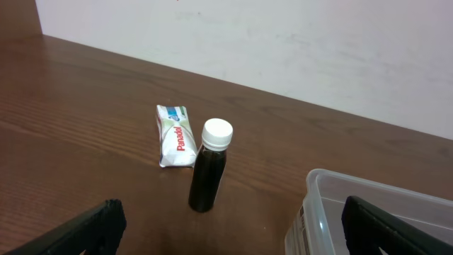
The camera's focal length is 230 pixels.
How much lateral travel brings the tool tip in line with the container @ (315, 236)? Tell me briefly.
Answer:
Roughly 2.4 inches right for the container @ (315, 236).
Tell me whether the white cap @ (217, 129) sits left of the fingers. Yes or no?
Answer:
Yes
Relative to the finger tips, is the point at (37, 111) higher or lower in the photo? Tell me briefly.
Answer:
In the photo, the point at (37, 111) appears higher than the finger tips.
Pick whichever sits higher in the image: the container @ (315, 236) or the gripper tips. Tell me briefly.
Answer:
In the image, the gripper tips appear higher than the container @ (315, 236).
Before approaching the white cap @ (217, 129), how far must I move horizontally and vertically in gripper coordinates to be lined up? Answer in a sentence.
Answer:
It's 0.4 inches left and 1.1 inches down in the gripper's frame.
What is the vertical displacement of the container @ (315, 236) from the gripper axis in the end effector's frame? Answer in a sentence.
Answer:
Nudge it 2.6 inches down.
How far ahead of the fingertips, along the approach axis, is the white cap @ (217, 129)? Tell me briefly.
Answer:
Close to 5.0 inches.
